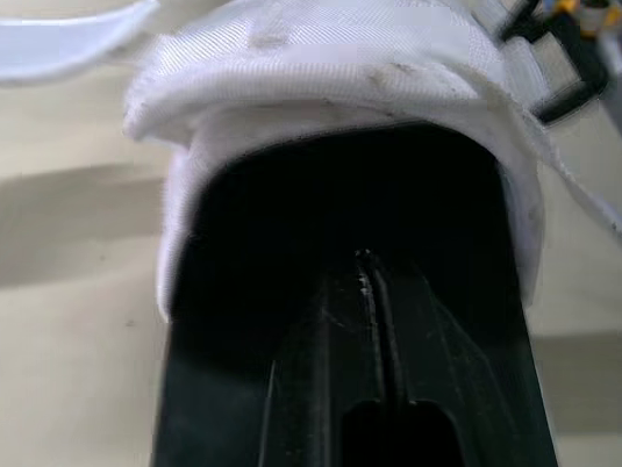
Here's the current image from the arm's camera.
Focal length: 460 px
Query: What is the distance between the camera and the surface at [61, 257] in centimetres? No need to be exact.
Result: 17
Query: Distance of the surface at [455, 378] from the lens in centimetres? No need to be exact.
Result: 6
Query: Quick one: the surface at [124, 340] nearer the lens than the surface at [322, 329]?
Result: no
